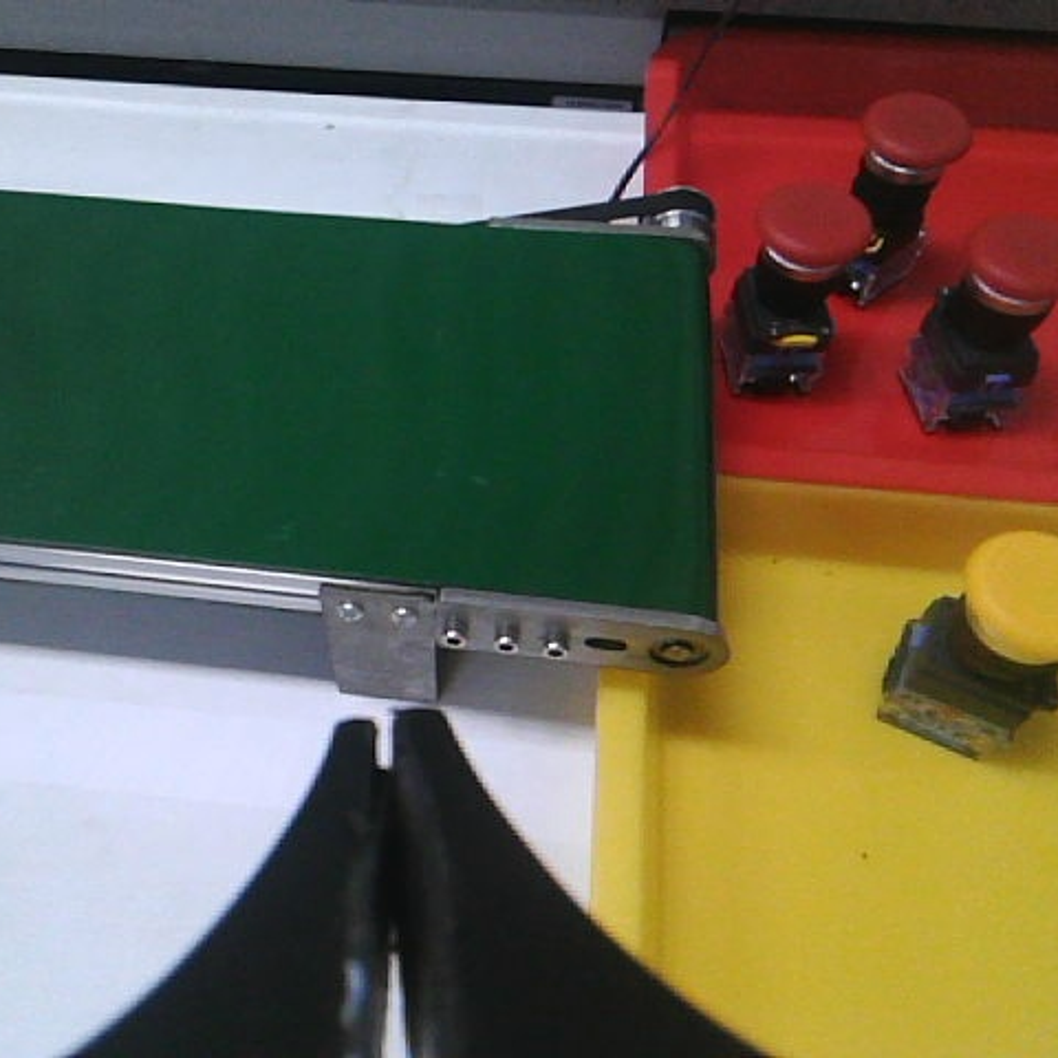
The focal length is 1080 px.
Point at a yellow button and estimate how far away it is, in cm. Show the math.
Pixel: (1028, 578)
Edge pixels: (1029, 532), (1029, 662)
Size in pixels = 662 - 532 = 130 px
Actual size ≈ 3.7 cm
Depth = focal length · actual size / size in pixels = 1080 · 3.7 / 130 = 30.7 cm
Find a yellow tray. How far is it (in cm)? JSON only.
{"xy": [851, 887], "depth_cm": 32.0}
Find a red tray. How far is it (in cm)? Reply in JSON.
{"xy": [772, 109], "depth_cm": 51.5}
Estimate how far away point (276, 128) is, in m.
0.531
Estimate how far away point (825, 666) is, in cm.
36.0
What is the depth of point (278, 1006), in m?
0.065
